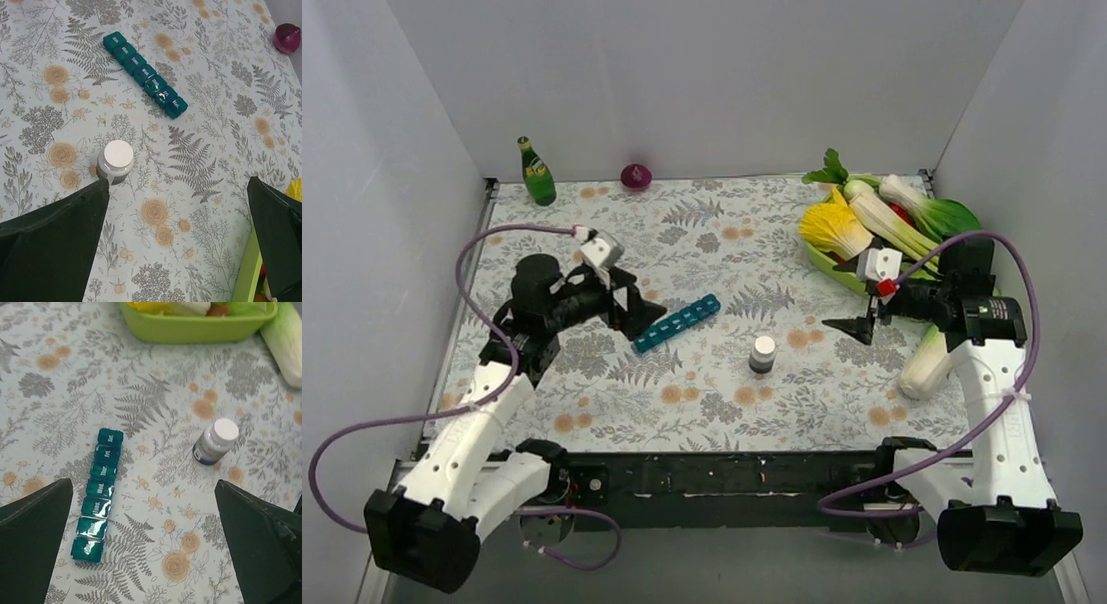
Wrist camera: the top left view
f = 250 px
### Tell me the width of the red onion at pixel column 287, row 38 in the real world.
Approximately 70 mm

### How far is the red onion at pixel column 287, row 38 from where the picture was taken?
Approximately 636 mm

